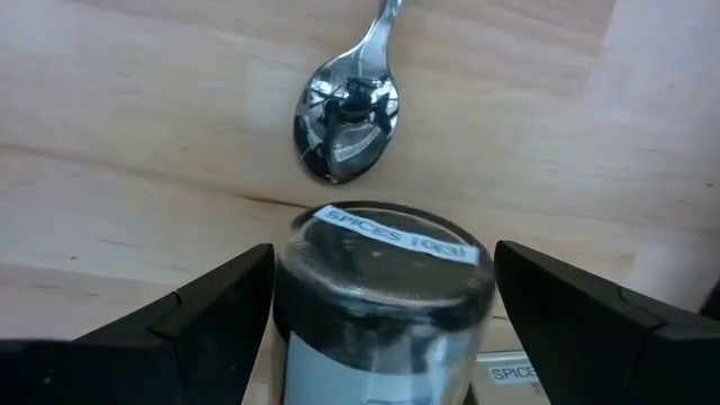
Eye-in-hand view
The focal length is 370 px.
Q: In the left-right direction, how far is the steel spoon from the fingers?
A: It comes to 1.5 cm left.
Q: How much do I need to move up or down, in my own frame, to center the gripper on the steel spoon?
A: Roughly 4.0 cm up.
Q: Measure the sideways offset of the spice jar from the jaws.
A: Something like 0.5 cm left.
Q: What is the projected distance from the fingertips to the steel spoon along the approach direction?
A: Approx. 2.0 cm.
